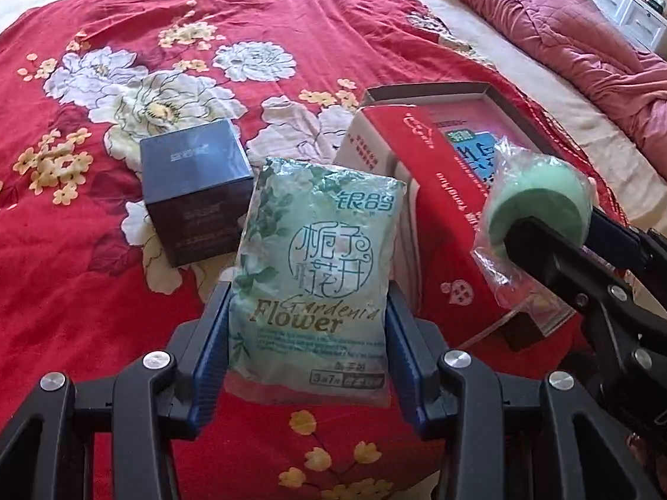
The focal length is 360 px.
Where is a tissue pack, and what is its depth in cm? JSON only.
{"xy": [319, 262], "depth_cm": 10.1}
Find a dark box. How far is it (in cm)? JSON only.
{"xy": [195, 186], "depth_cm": 22.0}
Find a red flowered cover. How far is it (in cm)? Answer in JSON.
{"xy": [35, 162], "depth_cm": 27.2}
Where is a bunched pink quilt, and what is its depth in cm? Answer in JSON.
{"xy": [578, 20], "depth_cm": 63.7}
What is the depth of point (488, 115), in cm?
44.2
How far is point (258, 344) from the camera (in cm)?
9.5
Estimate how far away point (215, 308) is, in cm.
9.8
